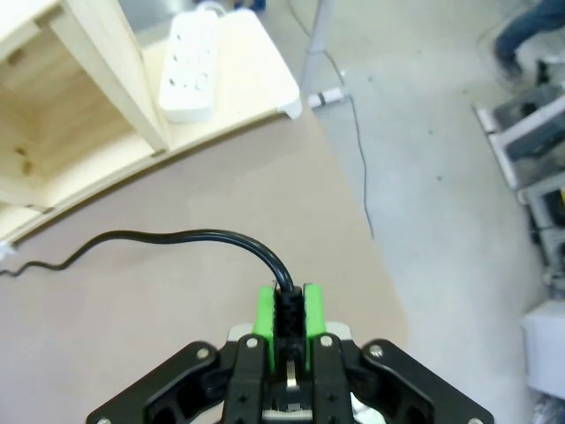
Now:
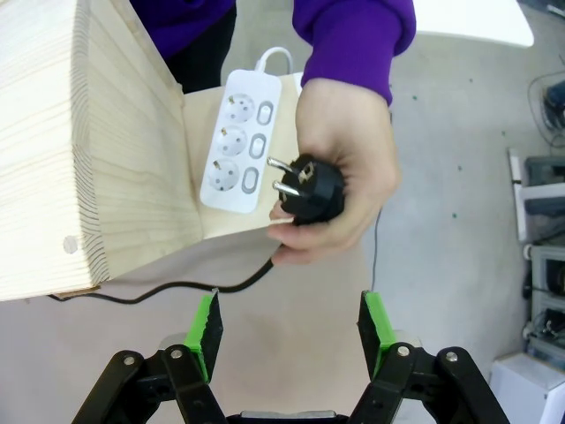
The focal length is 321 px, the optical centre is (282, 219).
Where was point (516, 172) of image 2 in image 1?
[486, 124]
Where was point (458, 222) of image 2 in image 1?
[444, 183]
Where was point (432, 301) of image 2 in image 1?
[441, 267]
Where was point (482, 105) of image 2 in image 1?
[436, 71]
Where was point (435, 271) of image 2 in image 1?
[436, 236]
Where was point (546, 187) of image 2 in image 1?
[523, 123]
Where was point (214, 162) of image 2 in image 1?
[170, 80]
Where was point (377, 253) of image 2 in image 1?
[372, 231]
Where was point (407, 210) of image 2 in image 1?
[391, 183]
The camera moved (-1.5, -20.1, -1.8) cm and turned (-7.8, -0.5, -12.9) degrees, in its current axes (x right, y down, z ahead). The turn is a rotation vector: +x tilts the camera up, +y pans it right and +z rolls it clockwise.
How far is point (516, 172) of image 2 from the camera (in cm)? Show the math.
In image 1: (486, 124)
Lens distortion: too large to triangulate
Estimated depth ≈ 144.1 cm
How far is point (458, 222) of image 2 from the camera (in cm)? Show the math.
In image 1: (444, 183)
Lens distortion: too large to triangulate
Estimated depth ≈ 143.7 cm
